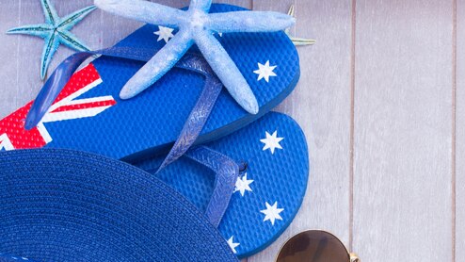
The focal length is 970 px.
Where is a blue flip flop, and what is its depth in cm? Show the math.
Position in the image: (244, 180)
Opposite edges: (129, 161), (308, 171)
Span in pixels = √((308 − 129)² + (171 − 161)²) = 179 px
Real span ≈ 13.9 cm
Distance from the camera = focal length × real span ÷ span in pixels = 970 × 13.9 ÷ 179 = 75.3 cm
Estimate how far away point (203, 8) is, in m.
0.733
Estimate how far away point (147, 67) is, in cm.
72.8
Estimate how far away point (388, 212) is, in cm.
77.9
